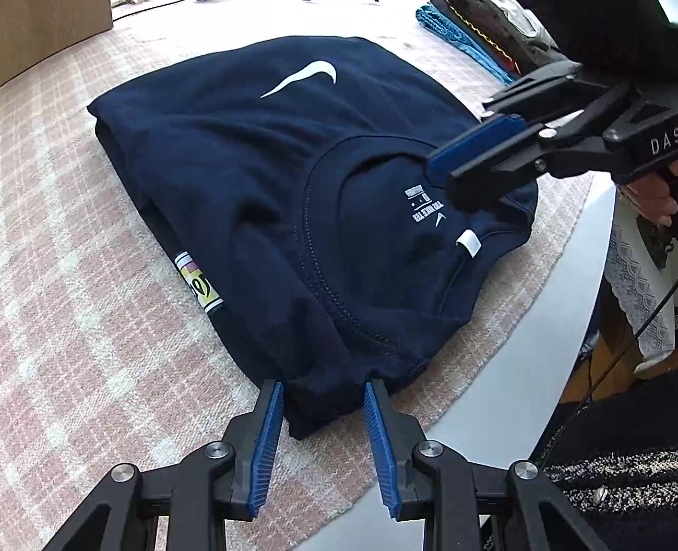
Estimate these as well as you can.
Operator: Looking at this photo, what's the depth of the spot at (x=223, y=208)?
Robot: Measured from the camera, the spot at (x=223, y=208) is 13.2 centimeters away.
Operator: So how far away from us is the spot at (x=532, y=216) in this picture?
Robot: The z-distance from the camera to the spot at (x=532, y=216) is 20.9 centimeters.
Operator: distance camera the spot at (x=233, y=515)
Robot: The spot at (x=233, y=515) is at a depth of 5.7 centimeters.
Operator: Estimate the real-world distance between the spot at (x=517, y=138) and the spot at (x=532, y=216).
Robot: The Euclidean distance from the spot at (x=517, y=138) to the spot at (x=532, y=216) measures 12.0 centimeters.
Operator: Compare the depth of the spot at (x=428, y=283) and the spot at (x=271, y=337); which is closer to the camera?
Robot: Of the spot at (x=271, y=337) and the spot at (x=428, y=283), the one nearer the lens is the spot at (x=271, y=337).
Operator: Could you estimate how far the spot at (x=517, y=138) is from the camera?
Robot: The depth of the spot at (x=517, y=138) is 11.3 centimeters.
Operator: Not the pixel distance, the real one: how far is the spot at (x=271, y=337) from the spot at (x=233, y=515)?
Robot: The spot at (x=233, y=515) lies at a distance from the spot at (x=271, y=337) of about 7.2 centimeters.
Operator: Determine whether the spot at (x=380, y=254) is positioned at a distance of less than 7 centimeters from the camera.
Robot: No.
